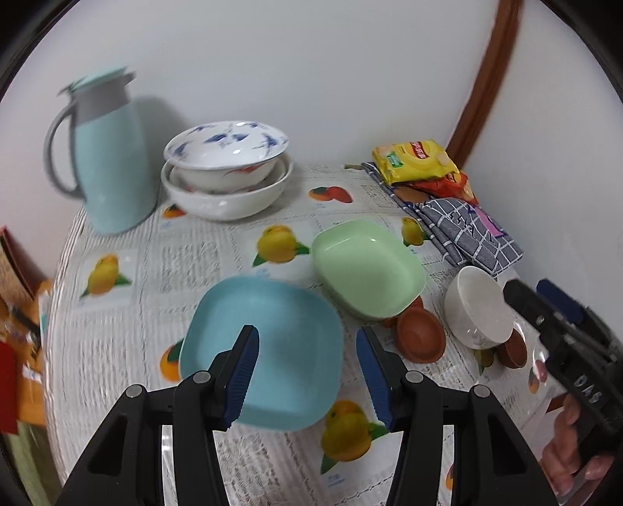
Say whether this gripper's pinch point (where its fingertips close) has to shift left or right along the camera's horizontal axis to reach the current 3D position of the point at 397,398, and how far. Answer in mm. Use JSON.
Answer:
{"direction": "right", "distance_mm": 31}

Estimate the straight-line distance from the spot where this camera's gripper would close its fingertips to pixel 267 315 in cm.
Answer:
11.9

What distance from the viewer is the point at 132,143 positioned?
0.221 meters

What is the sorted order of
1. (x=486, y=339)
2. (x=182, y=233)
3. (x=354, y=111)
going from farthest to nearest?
(x=354, y=111), (x=182, y=233), (x=486, y=339)

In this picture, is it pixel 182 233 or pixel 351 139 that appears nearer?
pixel 182 233

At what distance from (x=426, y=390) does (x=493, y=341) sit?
0.245 metres

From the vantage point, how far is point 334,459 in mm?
173

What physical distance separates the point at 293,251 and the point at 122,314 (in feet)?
0.763

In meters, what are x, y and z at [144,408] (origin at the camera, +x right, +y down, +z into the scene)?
(-0.053, 0.045, 0.055)

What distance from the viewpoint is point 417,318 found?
0.878ft

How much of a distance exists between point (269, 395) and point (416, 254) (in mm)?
310

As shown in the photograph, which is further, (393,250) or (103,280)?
(393,250)

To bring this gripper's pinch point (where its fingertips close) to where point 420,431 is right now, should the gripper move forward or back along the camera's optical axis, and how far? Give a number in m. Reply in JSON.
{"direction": "back", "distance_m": 0.079}

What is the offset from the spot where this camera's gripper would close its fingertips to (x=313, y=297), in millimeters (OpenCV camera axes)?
(6, -7, 115)

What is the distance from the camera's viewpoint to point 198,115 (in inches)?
12.67

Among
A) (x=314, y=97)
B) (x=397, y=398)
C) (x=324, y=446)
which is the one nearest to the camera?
(x=397, y=398)

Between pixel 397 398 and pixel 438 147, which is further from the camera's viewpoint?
pixel 438 147

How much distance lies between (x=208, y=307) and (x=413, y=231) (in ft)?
1.175

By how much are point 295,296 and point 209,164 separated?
0.277 meters

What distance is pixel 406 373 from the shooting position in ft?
0.256

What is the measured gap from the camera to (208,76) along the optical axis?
0.895ft

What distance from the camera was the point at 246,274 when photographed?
0.275 metres

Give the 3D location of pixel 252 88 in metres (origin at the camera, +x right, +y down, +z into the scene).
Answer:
(-0.096, -0.320, 0.321)

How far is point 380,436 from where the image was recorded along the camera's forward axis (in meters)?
0.193

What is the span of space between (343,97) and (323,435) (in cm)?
55.5

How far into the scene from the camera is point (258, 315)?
0.240 meters

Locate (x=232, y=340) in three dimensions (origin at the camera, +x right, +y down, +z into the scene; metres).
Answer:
(-0.074, 0.068, 0.220)
